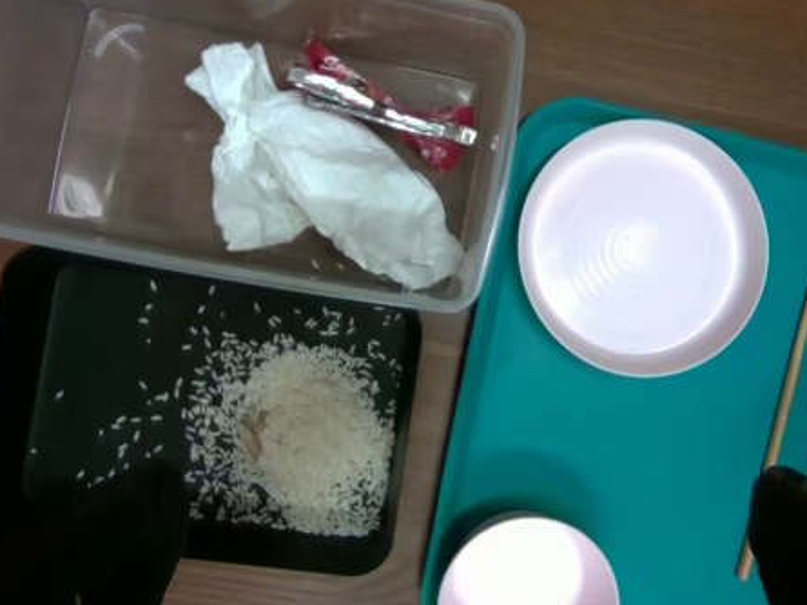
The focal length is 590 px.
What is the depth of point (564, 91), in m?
0.449
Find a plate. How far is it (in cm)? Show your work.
Location: (641, 227)
Edge pixels: (643, 120), (643, 375)
Size in the image = 375 - 120 = 255 px
True size ≈ 18.7 cm
Distance from the camera = focal length * true size / size in the image = 590 * 18.7 / 255 = 43.3 cm
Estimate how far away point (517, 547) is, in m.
0.399
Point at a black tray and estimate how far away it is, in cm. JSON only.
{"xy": [17, 479], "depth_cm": 39.7}
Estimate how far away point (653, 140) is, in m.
0.433
